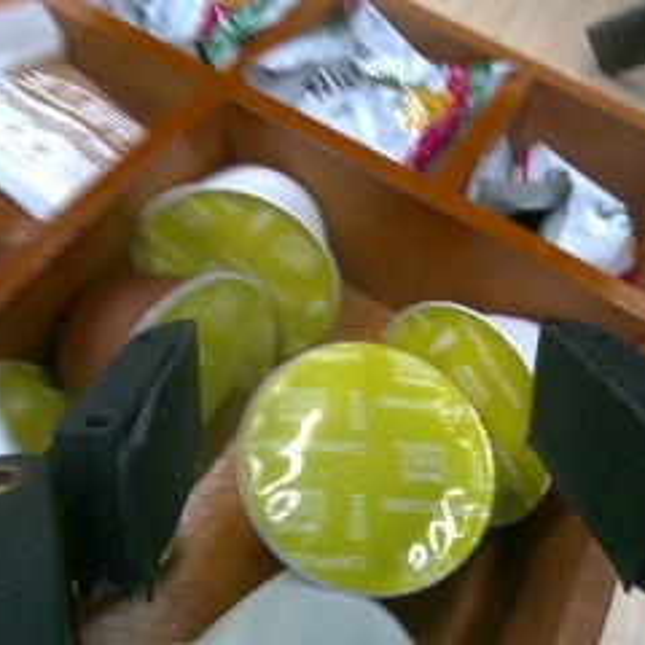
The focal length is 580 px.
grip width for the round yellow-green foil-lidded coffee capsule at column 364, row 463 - 51 millimetres
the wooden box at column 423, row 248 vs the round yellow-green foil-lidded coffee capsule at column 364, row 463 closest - the round yellow-green foil-lidded coffee capsule
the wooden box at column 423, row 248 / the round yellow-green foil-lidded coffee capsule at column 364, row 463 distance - 63 millimetres
